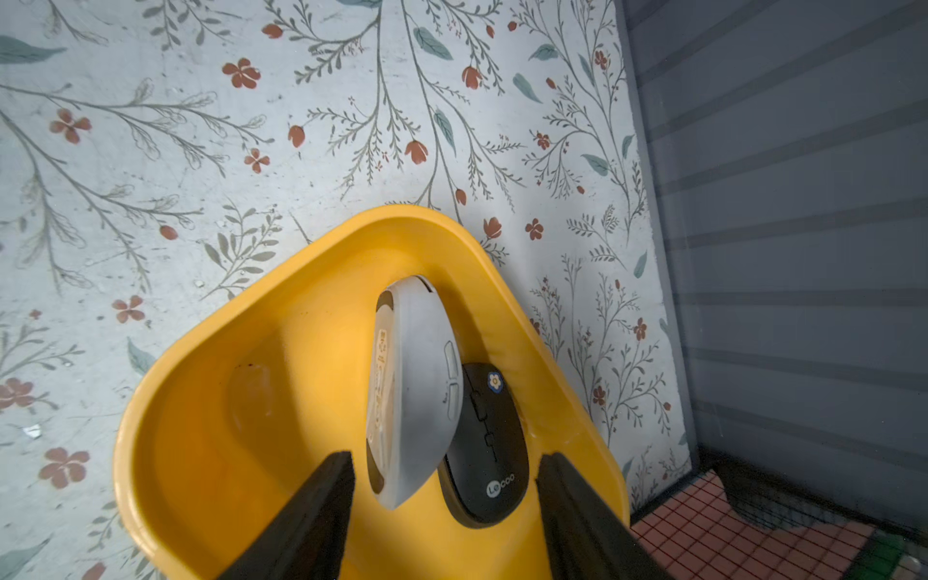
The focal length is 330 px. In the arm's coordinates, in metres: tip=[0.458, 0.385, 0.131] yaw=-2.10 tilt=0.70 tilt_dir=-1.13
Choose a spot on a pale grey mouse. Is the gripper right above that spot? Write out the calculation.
Pale grey mouse: pixel (416, 391)
Where the gripper would land: (402, 421)
Offset right in the image ≈ 0.006 m
Offset up in the image ≈ 0.012 m
Image right, in the arm's axes = (cos(yaw), sin(yaw)) = (cos(-2.10), sin(-2.10)) = (-0.505, -0.863)
Image up, in the arm's axes = (-sin(yaw), cos(yaw)) = (0.863, -0.505)
Move = offset right × image right + offset up × image up = 0.006 × (-0.505, -0.863) + 0.012 × (0.863, -0.505) = (0.007, -0.011) m
New position = tip + move = (0.458, 0.385) + (0.007, -0.011) = (0.465, 0.374) m
Distance to move = √(0.007² + (-0.011)²) = 0.013 m
Lined up (within 0.02 m)? 0.013 < 0.02, so yes
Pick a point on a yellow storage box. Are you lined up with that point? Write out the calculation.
Yellow storage box: pixel (301, 261)
Where the gripper would land: (402, 421)
Offset right in the image ≈ -0.042 m
Offset up in the image ≈ 0.061 m
Image right, in the arm's axes = (cos(yaw), sin(yaw)) = (cos(-2.10), sin(-2.10)) = (-0.505, -0.863)
Image up, in the arm's axes = (-sin(yaw), cos(yaw)) = (0.863, -0.505)
Move = offset right × image right + offset up × image up = -0.042 × (-0.505, -0.863) + 0.061 × (0.863, -0.505) = (0.074, 0.005) m
New position = tip + move = (0.458, 0.385) + (0.074, 0.005) = (0.532, 0.390) m
Distance to move = √(0.074² + 0.005²) = 0.074 m
Lined up (within 0.02 m)? 0.074 ≥ 0.02, so no
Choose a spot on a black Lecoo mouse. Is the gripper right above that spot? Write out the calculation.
Black Lecoo mouse: pixel (486, 441)
Where the gripper would land: (402, 421)
Offset right in the image ≈ 0.064 m
Offset up in the image ≈ -0.026 m
Image right, in the arm's axes = (cos(yaw), sin(yaw)) = (cos(-2.10), sin(-2.10)) = (-0.505, -0.863)
Image up, in the arm's axes = (-sin(yaw), cos(yaw)) = (0.863, -0.505)
Move = offset right × image right + offset up × image up = 0.064 × (-0.505, -0.863) + (-0.026) × (0.863, -0.505) = (-0.055, -0.042) m
New position = tip + move = (0.458, 0.385) + (-0.055, -0.042) = (0.403, 0.343) m
Distance to move = √((-0.055)² + (-0.042)²) = 0.069 m
Lined up (within 0.02 m)? 0.069 ≥ 0.02, so no
